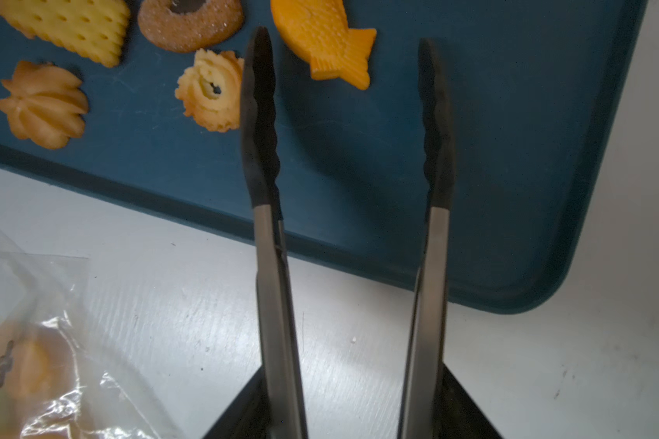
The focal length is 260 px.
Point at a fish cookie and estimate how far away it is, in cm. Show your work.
Position in the image: (323, 40)
Edge pixels: (281, 35), (372, 47)
Span in the image = sqrt((372 - 281)^2 + (47 - 35)^2) = 92 px
Actual span: about 4.9 cm
Depth = focal length * actual span / span in the image = 260 * 4.9 / 92 = 13.8 cm
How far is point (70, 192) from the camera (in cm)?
15.5
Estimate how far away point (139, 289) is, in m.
0.16
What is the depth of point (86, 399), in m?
0.16
